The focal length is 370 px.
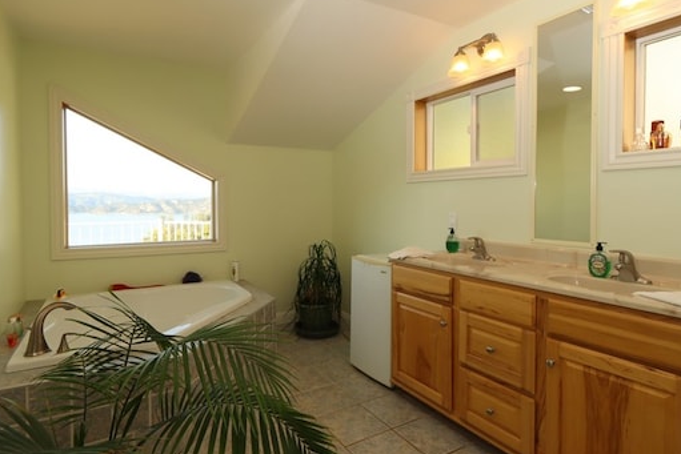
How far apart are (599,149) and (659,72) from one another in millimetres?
417

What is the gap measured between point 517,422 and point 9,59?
11.9ft

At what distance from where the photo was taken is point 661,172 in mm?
1693

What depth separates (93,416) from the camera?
1671 millimetres

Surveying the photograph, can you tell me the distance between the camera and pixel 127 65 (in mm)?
2992

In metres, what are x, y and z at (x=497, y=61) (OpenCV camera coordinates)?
(0.98, -1.03, 2.31)

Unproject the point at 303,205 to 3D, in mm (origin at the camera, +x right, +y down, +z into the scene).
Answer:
(-395, -227, 3872)

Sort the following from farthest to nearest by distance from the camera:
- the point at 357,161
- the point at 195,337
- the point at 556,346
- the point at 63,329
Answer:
the point at 357,161 → the point at 63,329 → the point at 556,346 → the point at 195,337

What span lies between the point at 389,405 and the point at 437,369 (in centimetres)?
44

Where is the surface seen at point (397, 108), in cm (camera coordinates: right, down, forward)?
(47, -99, 307)

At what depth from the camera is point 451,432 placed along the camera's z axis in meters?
2.09

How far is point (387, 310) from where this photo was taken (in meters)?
2.50

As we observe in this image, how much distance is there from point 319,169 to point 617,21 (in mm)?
2682

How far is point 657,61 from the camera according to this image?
1.77m

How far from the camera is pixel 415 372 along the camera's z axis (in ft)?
7.51

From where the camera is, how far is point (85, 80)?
285cm

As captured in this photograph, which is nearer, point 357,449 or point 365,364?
point 357,449

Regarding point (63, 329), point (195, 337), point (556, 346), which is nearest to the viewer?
point (195, 337)

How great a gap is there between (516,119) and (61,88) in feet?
10.7

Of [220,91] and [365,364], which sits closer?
[365,364]

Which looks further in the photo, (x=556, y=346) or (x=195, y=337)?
(x=556, y=346)

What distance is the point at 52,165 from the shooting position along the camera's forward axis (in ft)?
9.06

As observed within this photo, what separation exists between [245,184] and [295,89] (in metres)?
1.09
